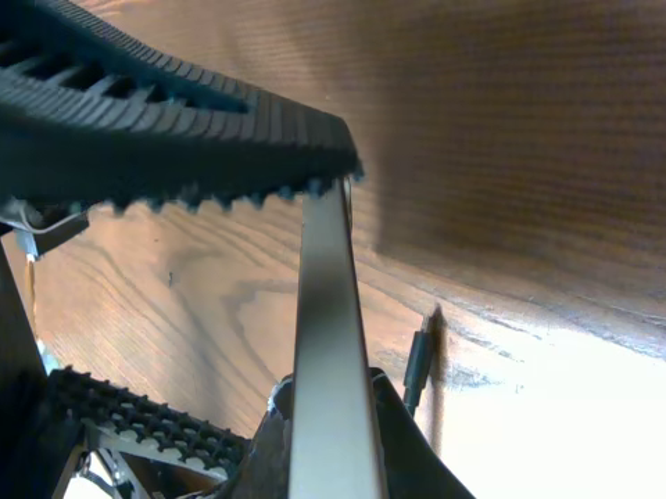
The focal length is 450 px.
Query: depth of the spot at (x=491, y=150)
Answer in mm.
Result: That's 162 mm.
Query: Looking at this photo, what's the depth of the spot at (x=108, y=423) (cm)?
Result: Roughly 12.5 cm.
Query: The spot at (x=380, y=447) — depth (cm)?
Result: It's about 6.7 cm away.
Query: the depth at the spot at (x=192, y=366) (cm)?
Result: The depth is 33.8 cm.
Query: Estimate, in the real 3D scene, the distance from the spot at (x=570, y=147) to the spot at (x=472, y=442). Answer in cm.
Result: I get 11.4 cm.
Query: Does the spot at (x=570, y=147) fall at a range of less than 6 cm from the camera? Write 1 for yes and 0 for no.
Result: 0
